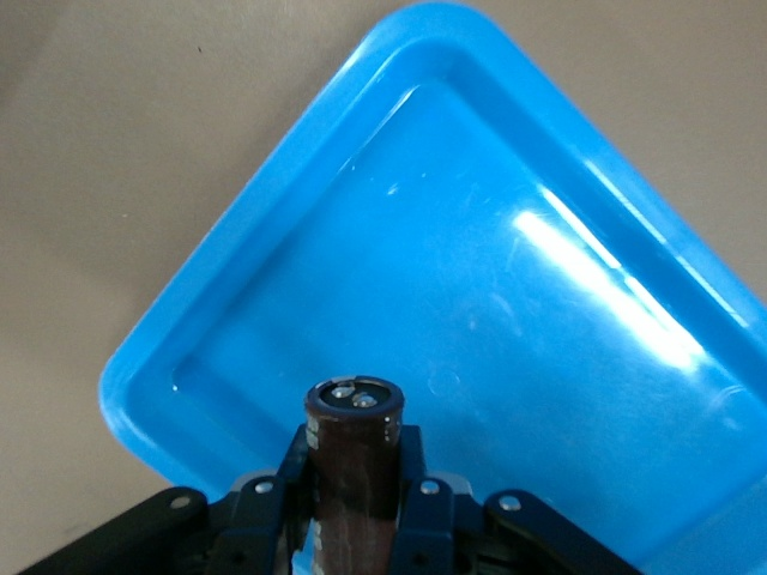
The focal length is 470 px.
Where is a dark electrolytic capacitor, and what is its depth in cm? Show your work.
Position in the image: (352, 412)
Edge pixels: (316, 475), (398, 475)
Apparent span = 398 - 316 = 82 px
Physical span ~ 2.3 cm
Depth = focal length * physical span / apparent span = 470 * 2.3 / 82 = 13.2 cm
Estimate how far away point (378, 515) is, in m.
0.131
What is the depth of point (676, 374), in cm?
23.8
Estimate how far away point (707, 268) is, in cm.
19.5
